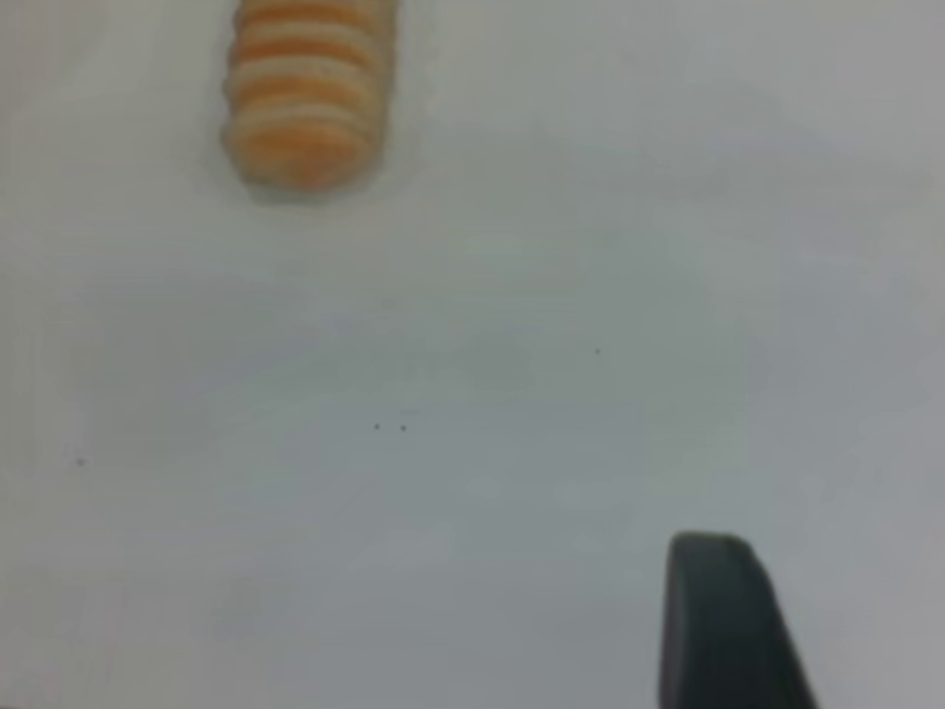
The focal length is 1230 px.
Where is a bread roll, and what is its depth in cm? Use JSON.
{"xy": [311, 31], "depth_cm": 47.3}
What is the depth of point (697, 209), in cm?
48.4
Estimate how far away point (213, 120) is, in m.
0.503
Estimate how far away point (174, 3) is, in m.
0.530
